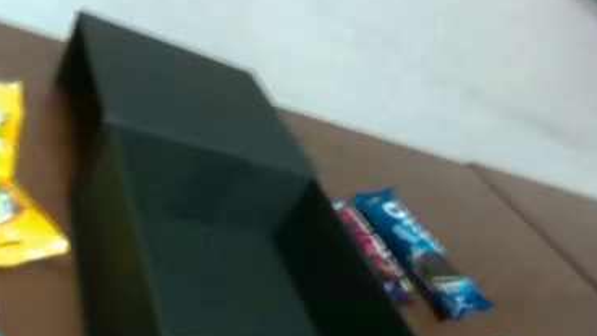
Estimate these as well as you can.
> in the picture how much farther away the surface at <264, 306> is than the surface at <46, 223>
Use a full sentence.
The additional distance from the camera to the surface at <264, 306>, beyond the surface at <46, 223>, is 10.0 cm.
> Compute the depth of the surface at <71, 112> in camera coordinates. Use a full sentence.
The distance between the lens and the surface at <71, 112> is 47.8 cm.
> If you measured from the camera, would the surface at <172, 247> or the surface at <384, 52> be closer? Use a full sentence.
The nearer to the camera, of the surface at <172, 247> and the surface at <384, 52>, is the surface at <172, 247>.
